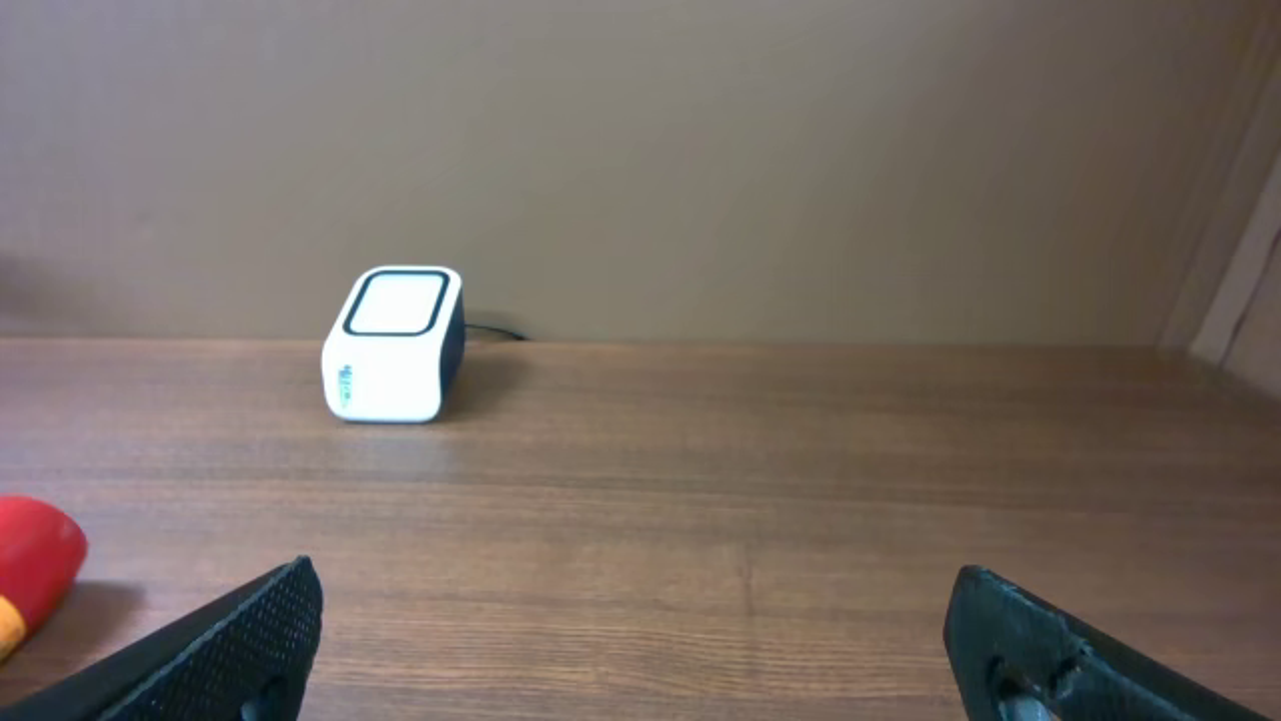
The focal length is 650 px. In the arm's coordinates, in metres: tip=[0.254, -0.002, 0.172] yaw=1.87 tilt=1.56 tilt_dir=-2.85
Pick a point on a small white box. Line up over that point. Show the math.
Small white box: at (397, 337)
Spot straight below the gripper: below the picture
Gap right in the picture ~ -0.178 m
Gap up in the picture ~ 0.376 m
Picture right, in the arm's axes = (cos(yaw), sin(yaw)) = (cos(1.87), sin(1.87)) = (-0.295, 0.956)
Picture up, in the arm's axes = (-sin(yaw), cos(yaw)) = (-0.956, -0.295)
Move = gap right * picture right + gap up * picture up = -0.178 * (-0.295, 0.956) + 0.376 * (-0.956, -0.295) = (-0.307, -0.281) m
New position = tip + move = (0.254, -0.002) + (-0.307, -0.281) = (-0.053, -0.283) m
Length of the move = sqrt((-0.307)**2 + (-0.281)**2) = 0.416 m
Lined up before moving (within 0.02 m)? 0.416 >= 0.02, so no
